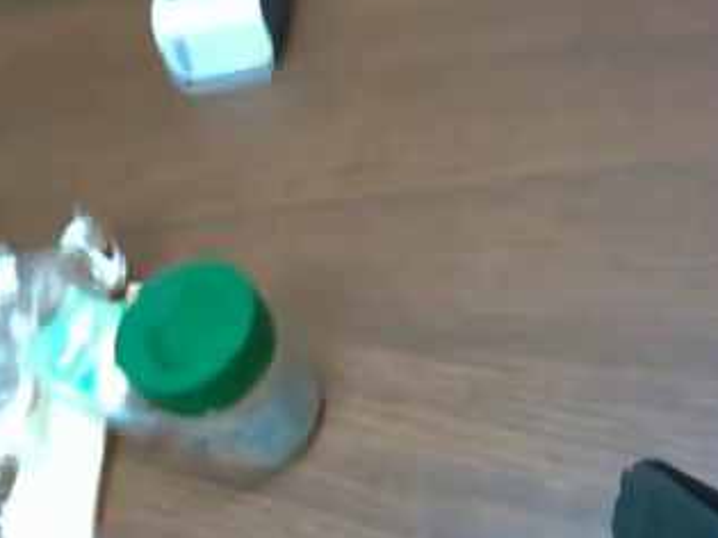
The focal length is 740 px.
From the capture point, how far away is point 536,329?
34.9 centimetres

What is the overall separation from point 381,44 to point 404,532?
13.24 inches

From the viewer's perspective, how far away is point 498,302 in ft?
1.193

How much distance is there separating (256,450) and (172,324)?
0.224 ft

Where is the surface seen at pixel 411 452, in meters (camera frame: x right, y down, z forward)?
(0.021, 0.079, 0.331)

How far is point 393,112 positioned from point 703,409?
249 mm

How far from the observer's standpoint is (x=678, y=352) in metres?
0.324

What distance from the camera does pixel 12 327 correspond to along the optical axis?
1.341 feet

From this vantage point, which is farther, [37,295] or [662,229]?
[37,295]

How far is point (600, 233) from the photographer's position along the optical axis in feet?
1.213

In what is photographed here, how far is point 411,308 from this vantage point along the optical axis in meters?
0.376

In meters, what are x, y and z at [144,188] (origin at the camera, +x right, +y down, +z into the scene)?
(-0.151, -0.057, 0.506)

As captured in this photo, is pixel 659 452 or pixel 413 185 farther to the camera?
pixel 413 185

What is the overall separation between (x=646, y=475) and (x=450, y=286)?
282 mm

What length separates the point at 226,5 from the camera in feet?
1.667

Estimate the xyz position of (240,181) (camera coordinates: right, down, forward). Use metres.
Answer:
(-0.078, -0.057, 0.477)

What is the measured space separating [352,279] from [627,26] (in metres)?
0.227

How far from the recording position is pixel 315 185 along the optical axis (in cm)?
45.1

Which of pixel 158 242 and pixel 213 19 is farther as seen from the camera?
pixel 213 19

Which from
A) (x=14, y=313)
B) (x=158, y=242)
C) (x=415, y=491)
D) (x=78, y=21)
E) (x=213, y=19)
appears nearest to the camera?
(x=415, y=491)

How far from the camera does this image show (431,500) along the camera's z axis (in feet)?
1.037

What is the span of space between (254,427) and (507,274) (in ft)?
0.475

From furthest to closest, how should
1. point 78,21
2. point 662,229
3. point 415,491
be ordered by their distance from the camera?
point 78,21 → point 662,229 → point 415,491
